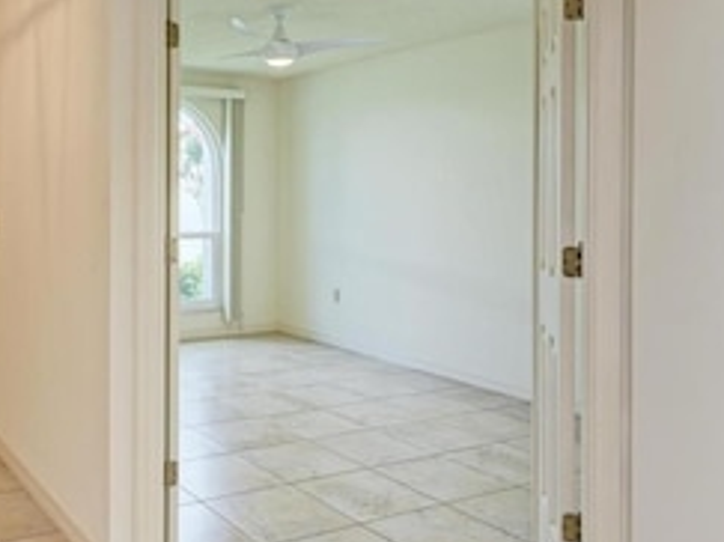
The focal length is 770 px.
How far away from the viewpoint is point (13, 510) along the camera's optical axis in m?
2.84

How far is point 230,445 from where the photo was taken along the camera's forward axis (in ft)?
12.8

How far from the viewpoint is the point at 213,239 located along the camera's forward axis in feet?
22.0

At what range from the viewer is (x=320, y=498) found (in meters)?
3.32

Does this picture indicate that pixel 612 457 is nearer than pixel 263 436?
Yes

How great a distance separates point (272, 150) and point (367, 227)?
127cm

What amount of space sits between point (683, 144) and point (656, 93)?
0.45 ft

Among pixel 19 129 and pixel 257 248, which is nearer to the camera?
pixel 19 129

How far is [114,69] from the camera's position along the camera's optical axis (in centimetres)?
223

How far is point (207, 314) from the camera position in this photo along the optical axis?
261 inches

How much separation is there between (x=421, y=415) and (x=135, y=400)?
8.38ft

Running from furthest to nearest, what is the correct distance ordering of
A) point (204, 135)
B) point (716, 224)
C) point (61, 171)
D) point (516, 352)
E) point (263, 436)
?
point (204, 135) → point (516, 352) → point (263, 436) → point (61, 171) → point (716, 224)

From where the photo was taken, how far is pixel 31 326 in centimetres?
301

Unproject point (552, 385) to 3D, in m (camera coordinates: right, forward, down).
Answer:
(0.53, 2.65, 0.33)

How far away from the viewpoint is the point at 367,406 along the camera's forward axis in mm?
4776

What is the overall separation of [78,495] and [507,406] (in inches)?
116

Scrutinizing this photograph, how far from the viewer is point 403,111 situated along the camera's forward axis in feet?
18.8

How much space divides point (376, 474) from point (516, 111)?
247 centimetres

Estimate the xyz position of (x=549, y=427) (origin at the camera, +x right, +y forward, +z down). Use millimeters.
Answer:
(521, 2697, 465)

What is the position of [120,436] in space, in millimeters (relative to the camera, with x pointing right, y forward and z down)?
(-764, 2357, 517)

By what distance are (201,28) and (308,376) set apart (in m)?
2.44

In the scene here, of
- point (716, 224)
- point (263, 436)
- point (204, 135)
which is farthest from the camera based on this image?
point (204, 135)

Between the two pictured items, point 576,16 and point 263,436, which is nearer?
point 576,16
